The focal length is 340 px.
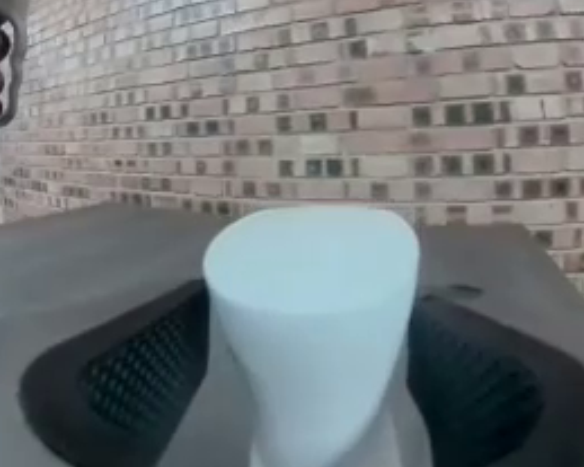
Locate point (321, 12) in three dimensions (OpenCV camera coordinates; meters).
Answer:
(0.073, -0.554, 0.735)

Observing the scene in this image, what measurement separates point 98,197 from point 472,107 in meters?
1.334

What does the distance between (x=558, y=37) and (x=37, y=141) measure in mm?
2037

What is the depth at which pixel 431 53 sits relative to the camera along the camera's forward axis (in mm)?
667

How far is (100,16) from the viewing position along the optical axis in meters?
1.051

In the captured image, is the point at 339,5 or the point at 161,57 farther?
the point at 161,57

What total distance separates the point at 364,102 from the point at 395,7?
0.249 metres

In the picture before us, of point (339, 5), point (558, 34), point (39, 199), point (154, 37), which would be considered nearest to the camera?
point (558, 34)

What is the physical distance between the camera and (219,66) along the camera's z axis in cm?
89.6

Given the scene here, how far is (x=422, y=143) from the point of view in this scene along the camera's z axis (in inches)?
29.23

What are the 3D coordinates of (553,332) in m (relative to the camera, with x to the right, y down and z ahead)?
(0.259, 0.118, 0.308)

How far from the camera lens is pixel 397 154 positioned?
2.542 feet

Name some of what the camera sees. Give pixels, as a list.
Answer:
- white bottle [310, 404]

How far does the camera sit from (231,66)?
882 mm

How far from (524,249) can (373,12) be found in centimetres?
62.2

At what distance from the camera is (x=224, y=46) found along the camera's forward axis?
872mm

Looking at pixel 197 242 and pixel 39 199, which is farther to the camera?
pixel 39 199

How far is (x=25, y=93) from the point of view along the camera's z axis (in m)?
1.388
